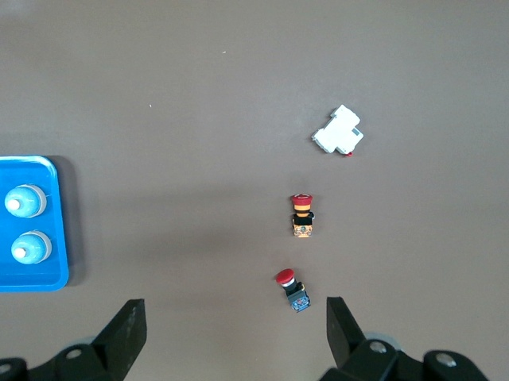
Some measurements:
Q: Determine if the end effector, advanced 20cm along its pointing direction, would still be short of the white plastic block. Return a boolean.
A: True
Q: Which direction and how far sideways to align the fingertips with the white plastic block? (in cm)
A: 16.1cm to the right
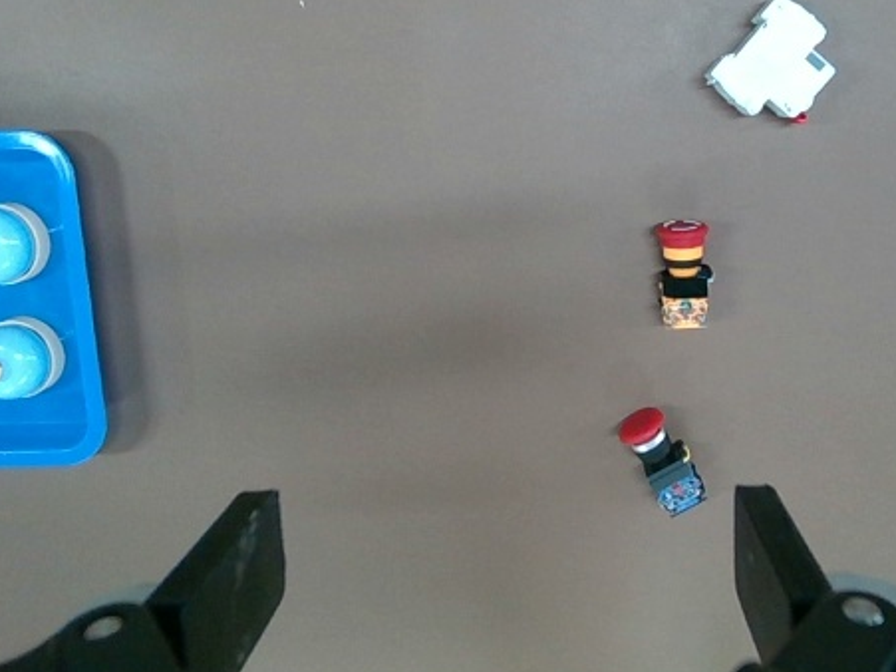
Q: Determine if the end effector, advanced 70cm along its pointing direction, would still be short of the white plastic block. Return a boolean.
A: False
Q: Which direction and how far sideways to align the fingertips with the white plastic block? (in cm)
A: 16.7cm to the right
